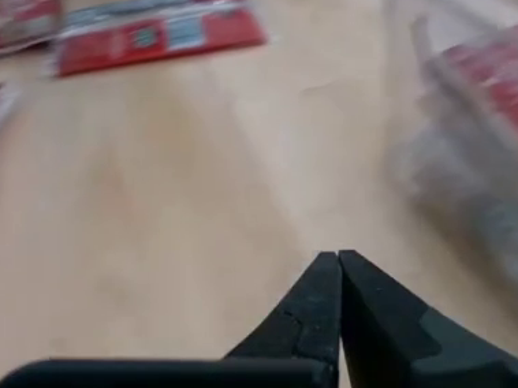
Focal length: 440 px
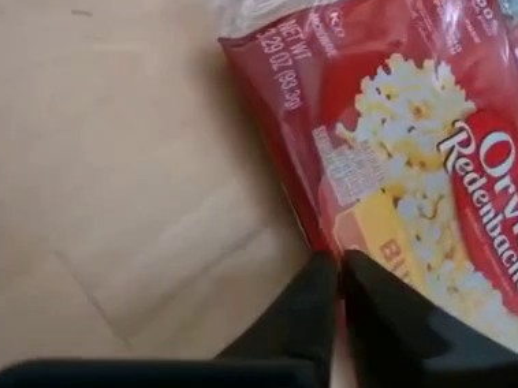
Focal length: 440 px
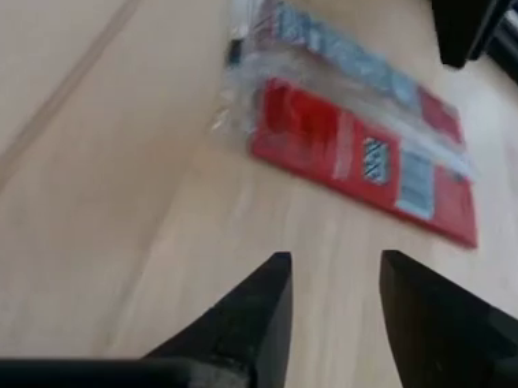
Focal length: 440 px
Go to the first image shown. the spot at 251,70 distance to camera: 32 cm.
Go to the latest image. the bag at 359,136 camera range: 23 cm.
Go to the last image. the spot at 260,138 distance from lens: 20 cm.
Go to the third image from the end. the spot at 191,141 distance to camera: 27 cm.
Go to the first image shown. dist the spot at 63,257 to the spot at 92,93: 14 cm.
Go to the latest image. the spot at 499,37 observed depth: 41 cm.
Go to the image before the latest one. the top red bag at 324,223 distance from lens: 10 cm.
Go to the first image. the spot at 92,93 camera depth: 31 cm.
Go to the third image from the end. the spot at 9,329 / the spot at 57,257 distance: 4 cm.
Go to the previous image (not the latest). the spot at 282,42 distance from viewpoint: 10 cm.
